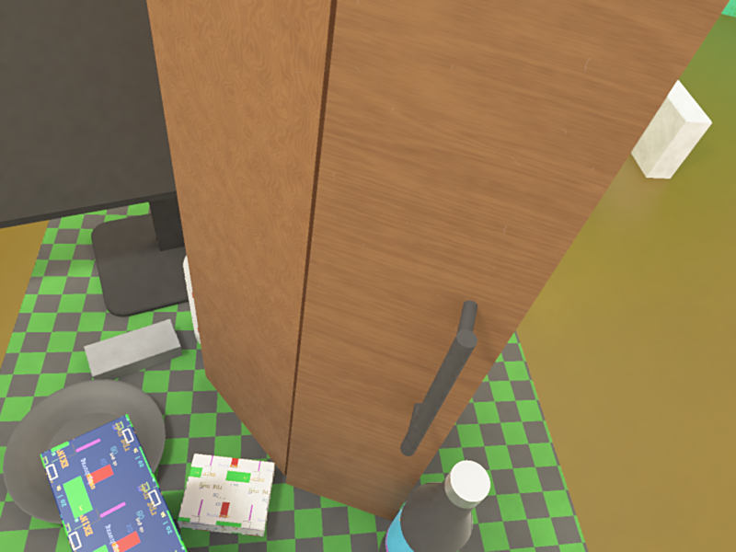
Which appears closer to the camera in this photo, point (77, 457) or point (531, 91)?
point (531, 91)

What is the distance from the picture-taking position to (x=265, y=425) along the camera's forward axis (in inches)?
22.84

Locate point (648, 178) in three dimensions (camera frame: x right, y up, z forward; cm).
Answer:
(108.3, 37.5, 214.7)

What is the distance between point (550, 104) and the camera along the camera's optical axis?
0.210 meters

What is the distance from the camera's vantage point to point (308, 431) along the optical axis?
49.3 cm

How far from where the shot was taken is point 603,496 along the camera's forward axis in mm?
1320

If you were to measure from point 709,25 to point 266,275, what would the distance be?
289mm

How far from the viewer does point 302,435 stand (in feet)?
1.651

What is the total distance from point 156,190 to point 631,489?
127.4 centimetres

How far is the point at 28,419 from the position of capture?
60.0 centimetres

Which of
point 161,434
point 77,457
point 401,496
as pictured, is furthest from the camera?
point 161,434

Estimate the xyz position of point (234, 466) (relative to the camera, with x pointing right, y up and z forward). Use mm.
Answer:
(-143, -203, 592)

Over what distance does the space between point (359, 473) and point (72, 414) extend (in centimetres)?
33.7

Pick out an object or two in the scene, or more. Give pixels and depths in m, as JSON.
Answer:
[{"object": "bottle", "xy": [439, 512], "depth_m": 0.441}, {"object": "box", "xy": [133, 350], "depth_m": 0.662}]

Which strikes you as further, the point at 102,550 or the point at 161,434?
the point at 161,434

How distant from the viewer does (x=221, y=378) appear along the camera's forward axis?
2.057 ft

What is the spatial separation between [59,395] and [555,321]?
4.433ft

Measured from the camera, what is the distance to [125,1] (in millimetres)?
505
